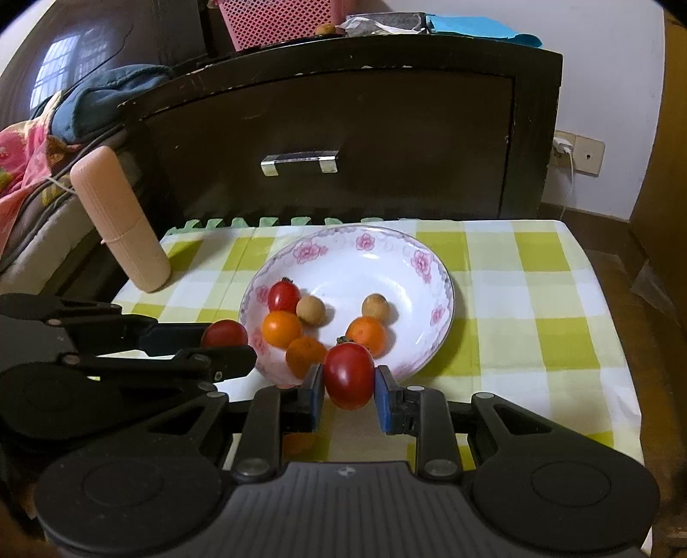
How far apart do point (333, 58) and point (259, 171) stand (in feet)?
0.565

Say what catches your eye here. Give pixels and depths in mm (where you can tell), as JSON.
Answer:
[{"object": "metal drawer handle", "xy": [299, 162], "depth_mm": 330}, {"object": "wall socket", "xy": [577, 153], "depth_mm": 552}, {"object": "pink mesh basket", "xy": [275, 19]}, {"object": "dark wooden cabinet", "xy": [386, 142], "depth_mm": 309}, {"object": "pink ribbed cylinder", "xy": [120, 219], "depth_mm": 277}]

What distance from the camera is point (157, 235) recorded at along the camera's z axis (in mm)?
455

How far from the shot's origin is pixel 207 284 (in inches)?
13.97

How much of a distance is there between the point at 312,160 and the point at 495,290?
0.766 ft

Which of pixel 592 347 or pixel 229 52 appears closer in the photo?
pixel 592 347

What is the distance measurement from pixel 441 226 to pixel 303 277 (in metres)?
0.166

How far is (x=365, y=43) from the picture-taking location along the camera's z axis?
229mm

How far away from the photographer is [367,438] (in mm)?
219

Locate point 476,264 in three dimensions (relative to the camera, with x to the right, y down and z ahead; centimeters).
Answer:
(13.3, -3.5, 30.8)

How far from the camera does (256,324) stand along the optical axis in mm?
278

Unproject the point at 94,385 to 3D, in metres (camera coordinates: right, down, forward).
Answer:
(-0.084, 0.029, 0.080)

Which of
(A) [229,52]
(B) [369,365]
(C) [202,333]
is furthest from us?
(A) [229,52]

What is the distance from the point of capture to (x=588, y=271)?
10.57 inches

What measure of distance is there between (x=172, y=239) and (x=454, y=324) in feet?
1.336

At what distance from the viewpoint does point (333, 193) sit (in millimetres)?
372

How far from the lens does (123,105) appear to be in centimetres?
30.9

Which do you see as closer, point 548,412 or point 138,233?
point 548,412
